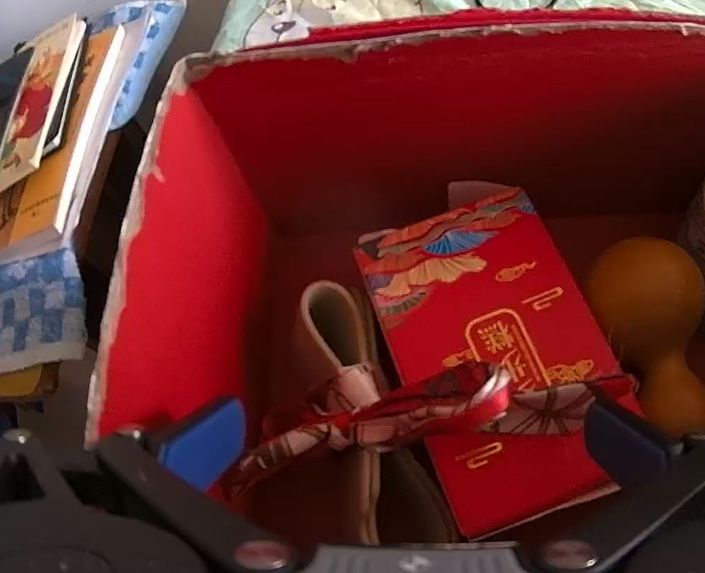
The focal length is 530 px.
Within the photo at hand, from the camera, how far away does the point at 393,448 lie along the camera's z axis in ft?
0.618

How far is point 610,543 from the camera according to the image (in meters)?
0.059

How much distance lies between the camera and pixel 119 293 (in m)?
0.140

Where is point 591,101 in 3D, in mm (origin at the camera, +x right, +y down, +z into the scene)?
(95, -75, 186)

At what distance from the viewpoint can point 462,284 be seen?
0.210 metres

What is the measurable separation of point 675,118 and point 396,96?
0.402 ft

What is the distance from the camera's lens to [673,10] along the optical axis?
32.7 centimetres

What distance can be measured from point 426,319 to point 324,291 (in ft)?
0.148

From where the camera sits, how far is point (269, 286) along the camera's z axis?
268mm

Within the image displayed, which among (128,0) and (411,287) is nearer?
(411,287)

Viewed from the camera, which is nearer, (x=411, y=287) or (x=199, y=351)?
(x=199, y=351)

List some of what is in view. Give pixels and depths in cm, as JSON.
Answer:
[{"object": "beige strap", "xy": [339, 327], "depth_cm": 22.1}, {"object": "orange gourd", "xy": [650, 299], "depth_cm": 18.3}, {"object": "red patterned ribbon", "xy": [403, 412], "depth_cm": 17.4}, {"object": "red decorated packet", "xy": [502, 341], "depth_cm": 19.5}, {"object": "red cardboard box", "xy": [205, 200], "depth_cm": 19.9}]

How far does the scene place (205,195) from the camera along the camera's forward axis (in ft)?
0.655

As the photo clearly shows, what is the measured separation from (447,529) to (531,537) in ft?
0.119

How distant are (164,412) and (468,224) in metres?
0.144

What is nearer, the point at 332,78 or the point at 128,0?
the point at 332,78

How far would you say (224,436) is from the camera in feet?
0.420

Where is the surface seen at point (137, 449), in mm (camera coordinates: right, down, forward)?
(-41, 30, 90)
